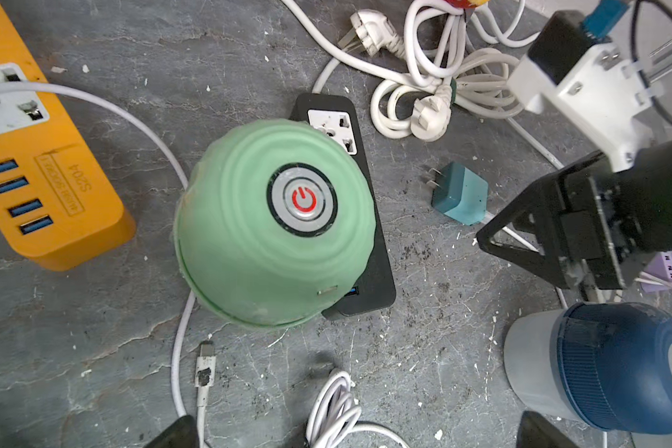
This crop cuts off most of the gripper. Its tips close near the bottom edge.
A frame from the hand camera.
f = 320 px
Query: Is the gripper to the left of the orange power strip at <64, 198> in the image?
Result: no
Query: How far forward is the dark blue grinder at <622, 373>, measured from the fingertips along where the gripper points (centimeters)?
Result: ~9.4 cm
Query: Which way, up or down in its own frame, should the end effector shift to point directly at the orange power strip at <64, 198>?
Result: up
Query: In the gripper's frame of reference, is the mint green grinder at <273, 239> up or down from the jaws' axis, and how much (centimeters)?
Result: up: 3.8 cm
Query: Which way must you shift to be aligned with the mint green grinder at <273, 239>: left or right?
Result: left
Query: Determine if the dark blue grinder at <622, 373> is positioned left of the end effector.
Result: no
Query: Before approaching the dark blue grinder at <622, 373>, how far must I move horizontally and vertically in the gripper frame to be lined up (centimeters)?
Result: right: 17.4 cm, down: 7.3 cm
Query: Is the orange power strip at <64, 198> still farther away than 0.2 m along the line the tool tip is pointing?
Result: no
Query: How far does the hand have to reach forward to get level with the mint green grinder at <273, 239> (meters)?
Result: ~0.048 m
